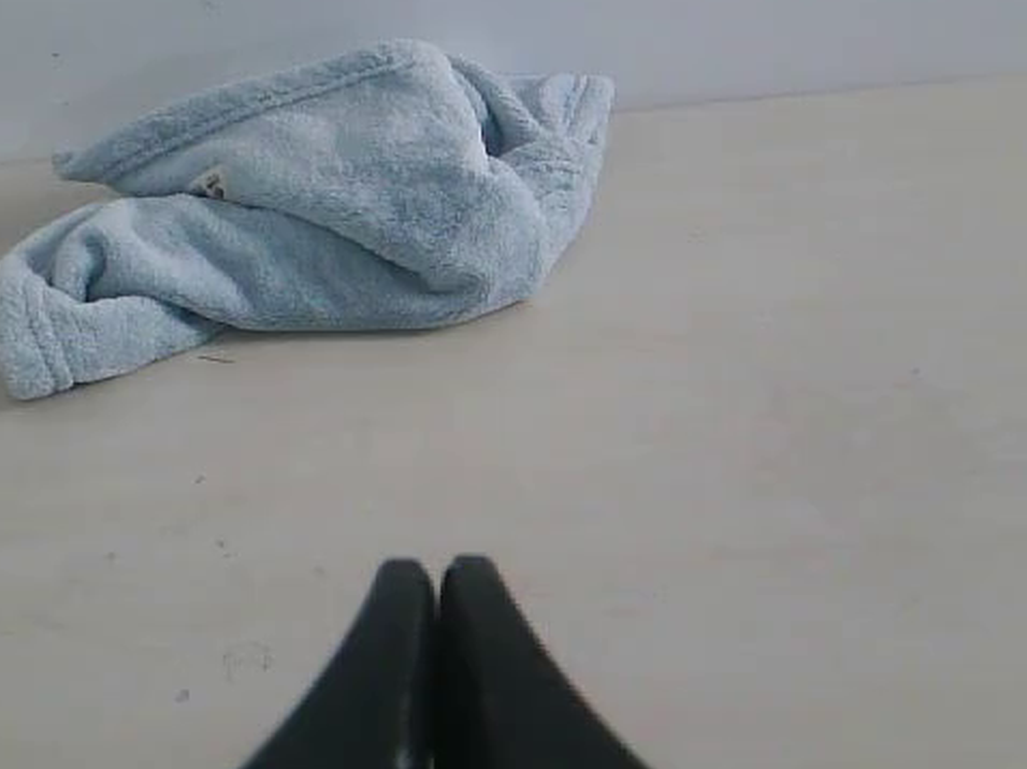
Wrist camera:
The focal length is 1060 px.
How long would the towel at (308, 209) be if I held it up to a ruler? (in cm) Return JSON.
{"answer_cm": 29}
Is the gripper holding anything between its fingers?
No, the gripper isn't holding anything.
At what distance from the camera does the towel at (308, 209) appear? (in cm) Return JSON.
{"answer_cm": 48}
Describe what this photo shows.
A light blue cloth lies crumpled on a pale, flat surface with a few small dark marks on it. A plain, light-coloured backdrop rises behind it. The dark tips of a gripper poke into view at the bottom.
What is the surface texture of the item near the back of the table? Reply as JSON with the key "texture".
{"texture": "soft and fluffy"}
